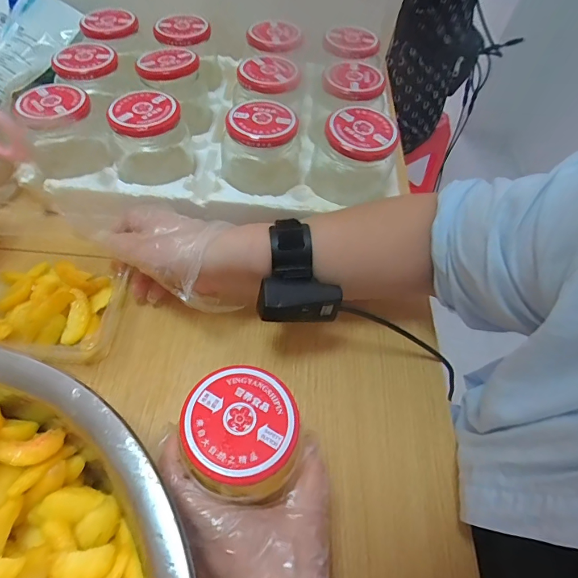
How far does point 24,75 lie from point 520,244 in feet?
2.015

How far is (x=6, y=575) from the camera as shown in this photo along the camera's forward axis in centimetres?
19.6

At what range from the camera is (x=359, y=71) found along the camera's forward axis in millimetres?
469

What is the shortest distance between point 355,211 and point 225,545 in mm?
282

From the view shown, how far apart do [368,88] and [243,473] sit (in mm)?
406

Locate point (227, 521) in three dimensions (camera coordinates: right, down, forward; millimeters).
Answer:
(-38, 142, 239)

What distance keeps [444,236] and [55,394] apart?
0.988 feet

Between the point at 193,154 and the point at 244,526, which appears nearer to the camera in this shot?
the point at 244,526

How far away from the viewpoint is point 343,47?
51.2cm

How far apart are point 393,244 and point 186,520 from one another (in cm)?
26.8

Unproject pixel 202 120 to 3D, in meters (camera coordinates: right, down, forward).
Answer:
(-0.116, -0.223, 0.539)

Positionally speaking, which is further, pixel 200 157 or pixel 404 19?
pixel 404 19

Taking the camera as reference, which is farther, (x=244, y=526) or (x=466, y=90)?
(x=466, y=90)

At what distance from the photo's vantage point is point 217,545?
232 mm

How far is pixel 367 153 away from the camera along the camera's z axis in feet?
1.269

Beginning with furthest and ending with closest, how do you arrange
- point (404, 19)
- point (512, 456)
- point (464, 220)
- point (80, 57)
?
point (404, 19) → point (80, 57) → point (464, 220) → point (512, 456)

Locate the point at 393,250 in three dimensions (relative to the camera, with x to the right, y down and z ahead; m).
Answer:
(0.090, -0.033, 0.363)

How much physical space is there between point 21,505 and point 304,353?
10.22 inches

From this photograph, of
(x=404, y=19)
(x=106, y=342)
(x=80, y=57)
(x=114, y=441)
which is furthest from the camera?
(x=404, y=19)

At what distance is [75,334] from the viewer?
379 mm

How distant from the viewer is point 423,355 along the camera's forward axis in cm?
41.2

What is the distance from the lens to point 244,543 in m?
0.233

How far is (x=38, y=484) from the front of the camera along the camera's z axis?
24.4 cm
